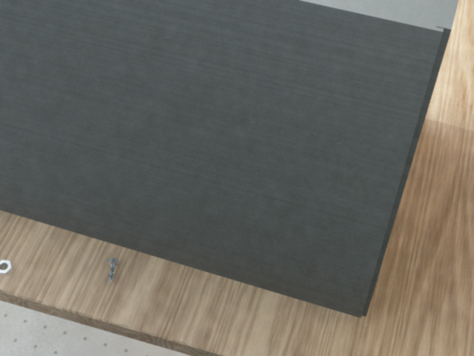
Distance, the nut at column 8, row 270 to the bolt at column 112, row 264? Answer in inches.
Answer:
4.7 inches
Quick one: depth of the bolt at column 112, row 264? Answer in inches.
Answer:
35.1 inches
Depth to the nut at column 8, row 270, please. Answer in inches.
Answer:
35.0 inches
